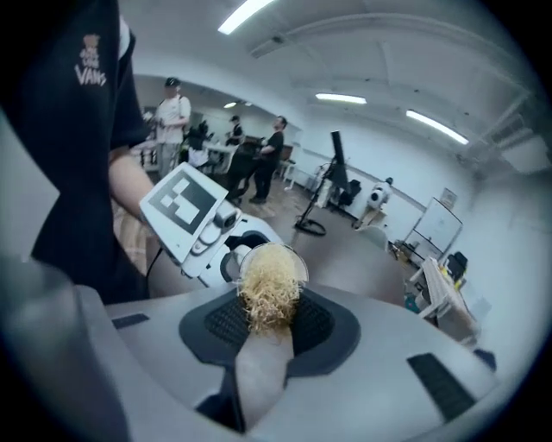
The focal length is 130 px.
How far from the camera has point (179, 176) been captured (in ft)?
0.369

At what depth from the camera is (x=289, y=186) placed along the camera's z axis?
14.194 feet

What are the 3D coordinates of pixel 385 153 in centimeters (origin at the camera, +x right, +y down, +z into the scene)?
(302.2, -175.0, 268.7)

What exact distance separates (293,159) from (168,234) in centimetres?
541.3

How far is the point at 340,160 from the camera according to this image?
1.710ft

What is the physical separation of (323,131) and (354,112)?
1204 millimetres

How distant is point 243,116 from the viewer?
4039 mm

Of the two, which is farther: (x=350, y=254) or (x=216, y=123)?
(x=216, y=123)

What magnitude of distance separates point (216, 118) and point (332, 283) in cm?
533.1

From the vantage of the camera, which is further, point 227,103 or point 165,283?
point 227,103

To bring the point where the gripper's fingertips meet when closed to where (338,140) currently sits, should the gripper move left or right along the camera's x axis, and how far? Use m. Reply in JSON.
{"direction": "right", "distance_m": 0.278}

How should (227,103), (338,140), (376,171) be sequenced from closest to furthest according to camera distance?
(338,140) < (376,171) < (227,103)

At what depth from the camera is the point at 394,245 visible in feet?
8.758

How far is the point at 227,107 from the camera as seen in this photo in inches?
140.04

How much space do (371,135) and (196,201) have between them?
4.567 meters

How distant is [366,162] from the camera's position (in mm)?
3131

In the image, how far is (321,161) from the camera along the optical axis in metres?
4.131

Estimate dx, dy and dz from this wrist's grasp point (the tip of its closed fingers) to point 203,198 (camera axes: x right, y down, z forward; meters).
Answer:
(-0.070, -0.074, 0.023)

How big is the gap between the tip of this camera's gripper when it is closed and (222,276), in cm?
6.2

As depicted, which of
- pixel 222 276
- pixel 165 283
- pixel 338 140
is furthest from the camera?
pixel 338 140

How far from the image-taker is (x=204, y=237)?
0.425 ft

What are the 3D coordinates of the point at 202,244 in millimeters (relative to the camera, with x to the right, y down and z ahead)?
(-79, 30, 129)

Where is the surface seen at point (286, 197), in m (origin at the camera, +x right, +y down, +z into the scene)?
(0.311, -0.536, 3.408)

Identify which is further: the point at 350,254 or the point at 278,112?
the point at 278,112

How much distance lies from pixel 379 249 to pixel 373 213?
2.566 metres

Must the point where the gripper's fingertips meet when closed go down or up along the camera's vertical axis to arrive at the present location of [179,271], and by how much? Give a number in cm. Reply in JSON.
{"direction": "down", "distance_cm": 10.5}

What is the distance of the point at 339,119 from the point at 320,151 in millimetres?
1249
